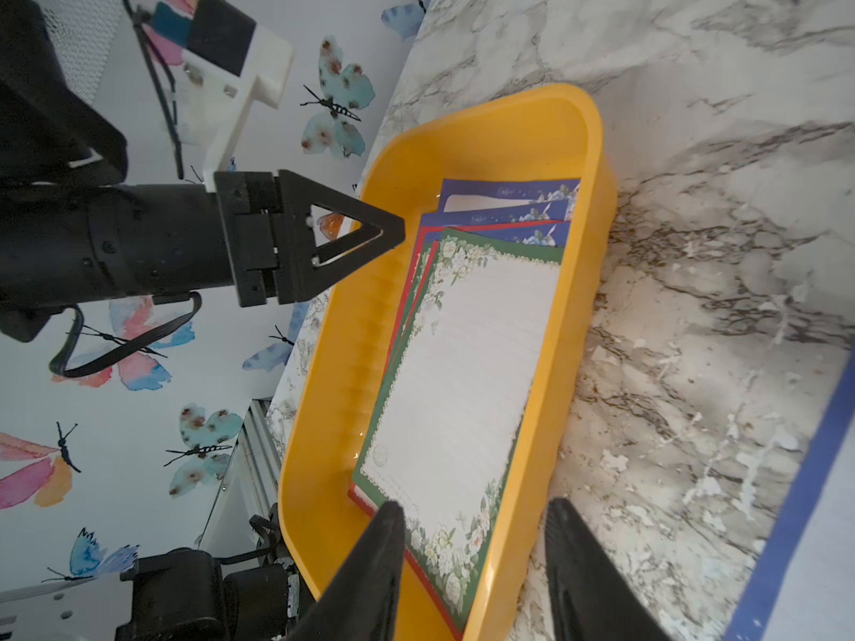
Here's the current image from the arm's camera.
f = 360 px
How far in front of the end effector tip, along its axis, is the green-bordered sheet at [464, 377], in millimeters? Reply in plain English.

The approach depth from the fingertips to the green-bordered sheet at [464, 377] is about 186 mm.

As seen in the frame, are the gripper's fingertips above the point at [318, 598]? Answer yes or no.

Yes.

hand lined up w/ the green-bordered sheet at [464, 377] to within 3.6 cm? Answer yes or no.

no

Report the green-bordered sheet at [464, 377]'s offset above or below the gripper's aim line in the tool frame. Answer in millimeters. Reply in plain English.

The up/down offset of the green-bordered sheet at [464, 377] from the tool axis, in the gripper's own frame, is 87 mm down.

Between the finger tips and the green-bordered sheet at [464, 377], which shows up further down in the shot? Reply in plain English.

The finger tips are further down in the shot.

